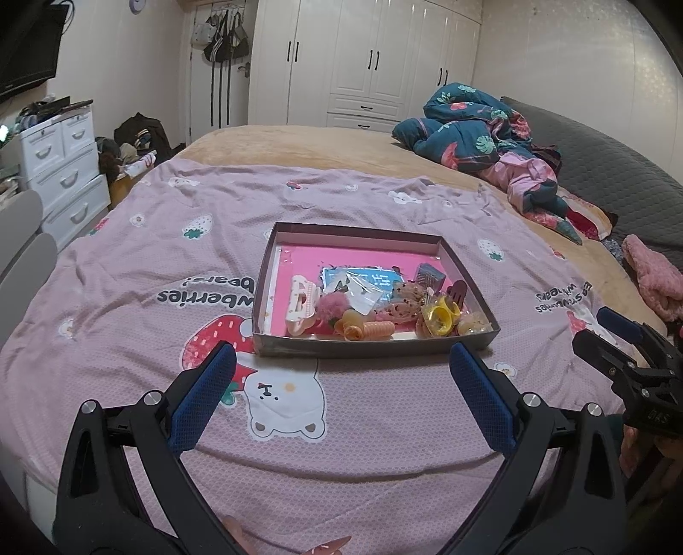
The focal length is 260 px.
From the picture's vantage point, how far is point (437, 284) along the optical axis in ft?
1.210

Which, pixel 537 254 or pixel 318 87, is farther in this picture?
pixel 318 87

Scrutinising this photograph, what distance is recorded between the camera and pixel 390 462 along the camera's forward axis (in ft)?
0.617

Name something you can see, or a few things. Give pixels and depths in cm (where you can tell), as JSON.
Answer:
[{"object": "grey headboard", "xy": [619, 171]}, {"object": "pink pom-pom", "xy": [332, 304], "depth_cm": 27.8}, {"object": "yellow ring", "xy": [440, 318]}, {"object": "shallow brown tray", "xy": [376, 347], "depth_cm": 26.5}]

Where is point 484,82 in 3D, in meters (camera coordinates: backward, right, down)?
(-1.984, 1.560, -2.070)

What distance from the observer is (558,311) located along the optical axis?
379mm

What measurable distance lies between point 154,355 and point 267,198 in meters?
0.398

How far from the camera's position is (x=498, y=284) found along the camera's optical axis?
41.2 cm

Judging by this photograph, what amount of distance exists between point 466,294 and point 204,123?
343.5 centimetres

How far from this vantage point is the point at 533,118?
1394 millimetres

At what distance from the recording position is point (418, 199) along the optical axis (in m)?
0.663

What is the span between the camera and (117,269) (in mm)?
302

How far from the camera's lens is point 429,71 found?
207.3 cm

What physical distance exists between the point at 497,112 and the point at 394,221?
111.0cm

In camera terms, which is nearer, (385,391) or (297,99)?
(385,391)

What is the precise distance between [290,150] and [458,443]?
1.041 m

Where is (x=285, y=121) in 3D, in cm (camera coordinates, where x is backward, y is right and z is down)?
(-228.1, -55.6, -150.5)

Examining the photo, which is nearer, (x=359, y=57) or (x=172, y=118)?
(x=359, y=57)
